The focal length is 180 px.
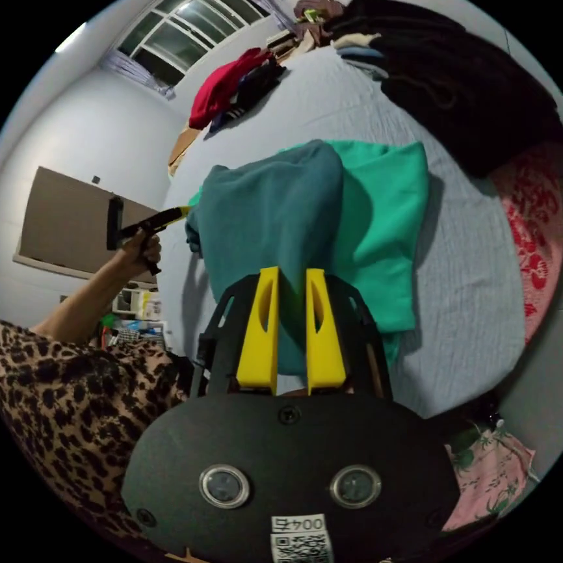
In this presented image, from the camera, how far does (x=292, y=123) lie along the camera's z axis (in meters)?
0.35

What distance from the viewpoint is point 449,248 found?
0.17 meters

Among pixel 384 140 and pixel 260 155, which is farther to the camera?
pixel 260 155

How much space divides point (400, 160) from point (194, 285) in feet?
1.62

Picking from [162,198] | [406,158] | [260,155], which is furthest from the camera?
[162,198]

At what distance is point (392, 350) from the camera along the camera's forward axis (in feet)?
0.62

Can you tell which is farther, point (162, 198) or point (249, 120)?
point (162, 198)

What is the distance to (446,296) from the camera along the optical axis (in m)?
0.17

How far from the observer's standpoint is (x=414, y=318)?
7.05 inches

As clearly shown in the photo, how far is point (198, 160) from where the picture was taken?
60.1cm

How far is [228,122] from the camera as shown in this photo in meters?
0.55

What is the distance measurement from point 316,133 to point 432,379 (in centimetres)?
48.2

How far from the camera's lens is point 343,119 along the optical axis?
0.27 metres

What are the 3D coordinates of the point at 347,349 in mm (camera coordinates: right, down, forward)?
(27, 28, 68)

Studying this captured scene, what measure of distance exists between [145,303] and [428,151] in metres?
2.17

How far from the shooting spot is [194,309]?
16.37 inches

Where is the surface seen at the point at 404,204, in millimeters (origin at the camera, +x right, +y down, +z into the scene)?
(160, -101, 189)

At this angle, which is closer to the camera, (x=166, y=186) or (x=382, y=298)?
(x=382, y=298)

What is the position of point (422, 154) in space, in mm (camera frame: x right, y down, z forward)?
(194, -178, 164)

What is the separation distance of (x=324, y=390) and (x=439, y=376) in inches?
8.78

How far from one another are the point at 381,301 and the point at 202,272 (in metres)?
0.39

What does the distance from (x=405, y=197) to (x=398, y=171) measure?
43 mm

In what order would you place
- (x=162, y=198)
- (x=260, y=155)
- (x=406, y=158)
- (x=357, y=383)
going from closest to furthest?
(x=357, y=383)
(x=406, y=158)
(x=260, y=155)
(x=162, y=198)
